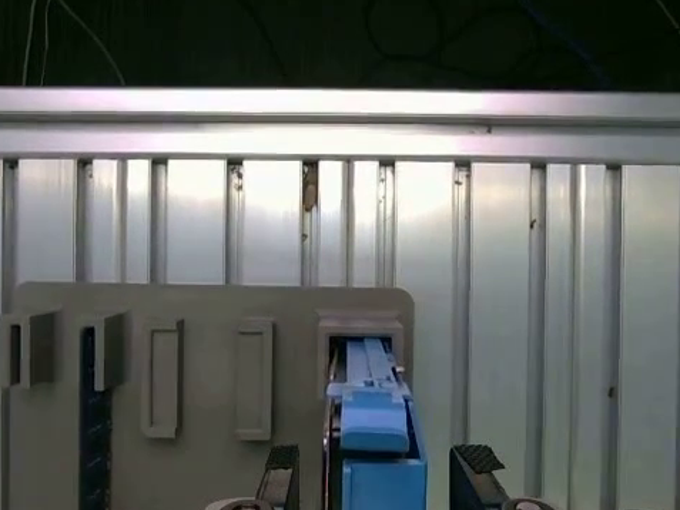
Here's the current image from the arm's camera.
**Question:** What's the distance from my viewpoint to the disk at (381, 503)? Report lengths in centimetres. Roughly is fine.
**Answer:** 14 centimetres.

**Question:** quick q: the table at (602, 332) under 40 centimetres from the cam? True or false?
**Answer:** True.

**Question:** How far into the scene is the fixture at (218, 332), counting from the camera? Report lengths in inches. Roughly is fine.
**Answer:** 11 inches.

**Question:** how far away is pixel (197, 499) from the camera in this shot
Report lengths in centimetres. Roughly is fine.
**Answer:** 29 centimetres.

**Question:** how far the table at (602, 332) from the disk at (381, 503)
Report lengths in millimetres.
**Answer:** 206 millimetres.

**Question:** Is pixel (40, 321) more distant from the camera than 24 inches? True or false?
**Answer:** False.

